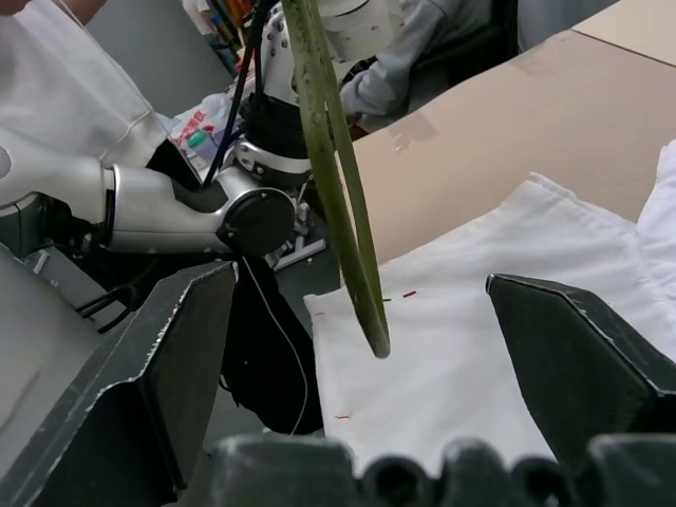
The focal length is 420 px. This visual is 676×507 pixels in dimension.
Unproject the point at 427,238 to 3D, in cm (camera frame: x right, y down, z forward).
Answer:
(9.2, -1.2, 41.1)

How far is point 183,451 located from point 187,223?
0.278 m

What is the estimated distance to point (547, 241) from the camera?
0.323 meters

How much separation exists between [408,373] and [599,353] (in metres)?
0.255

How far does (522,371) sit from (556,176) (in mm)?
346

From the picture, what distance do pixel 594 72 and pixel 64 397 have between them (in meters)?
0.586

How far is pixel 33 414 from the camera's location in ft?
0.667

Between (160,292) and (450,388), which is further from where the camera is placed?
(450,388)

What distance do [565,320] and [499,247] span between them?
11.41 inches

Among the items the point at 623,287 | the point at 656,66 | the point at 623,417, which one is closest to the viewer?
the point at 623,417

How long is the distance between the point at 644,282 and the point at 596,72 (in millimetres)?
328

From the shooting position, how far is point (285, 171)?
329 mm

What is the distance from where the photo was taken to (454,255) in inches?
14.48

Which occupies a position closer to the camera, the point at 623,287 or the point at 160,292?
the point at 160,292

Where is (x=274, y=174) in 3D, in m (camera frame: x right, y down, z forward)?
(-0.047, -0.059, 0.330)

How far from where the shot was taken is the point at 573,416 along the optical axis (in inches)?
2.80

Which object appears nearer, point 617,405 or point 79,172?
point 617,405

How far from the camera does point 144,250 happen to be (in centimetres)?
32.0

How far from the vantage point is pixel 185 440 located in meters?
0.066

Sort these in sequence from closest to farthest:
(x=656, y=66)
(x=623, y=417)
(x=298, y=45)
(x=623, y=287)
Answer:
(x=623, y=417) → (x=298, y=45) → (x=623, y=287) → (x=656, y=66)

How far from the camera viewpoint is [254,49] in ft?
0.961

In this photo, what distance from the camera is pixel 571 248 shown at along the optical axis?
30.6cm

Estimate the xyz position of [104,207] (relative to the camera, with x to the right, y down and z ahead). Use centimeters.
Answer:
(-16.5, -3.0, 29.8)
